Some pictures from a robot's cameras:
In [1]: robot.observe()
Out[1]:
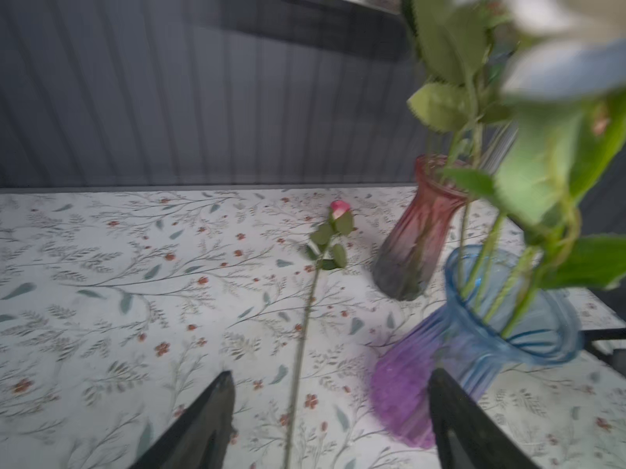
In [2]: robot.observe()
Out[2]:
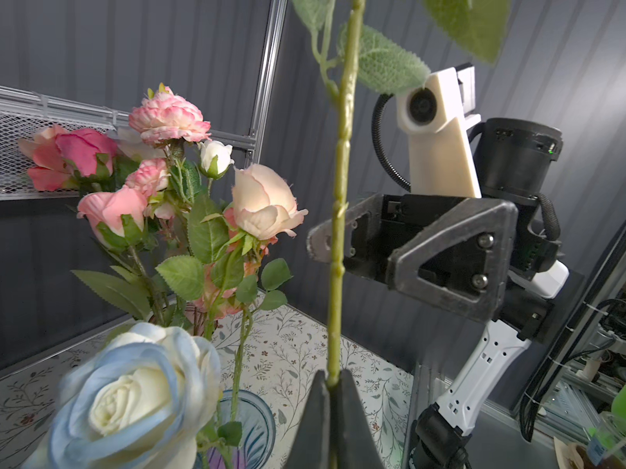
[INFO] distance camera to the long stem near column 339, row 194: 0.081m
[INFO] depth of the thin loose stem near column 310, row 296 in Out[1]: 0.430m
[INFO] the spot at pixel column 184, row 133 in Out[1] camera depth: 0.550m
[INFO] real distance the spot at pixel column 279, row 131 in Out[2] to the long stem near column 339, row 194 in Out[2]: 0.858m
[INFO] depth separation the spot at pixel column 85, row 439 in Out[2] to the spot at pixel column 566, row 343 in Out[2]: 0.481m
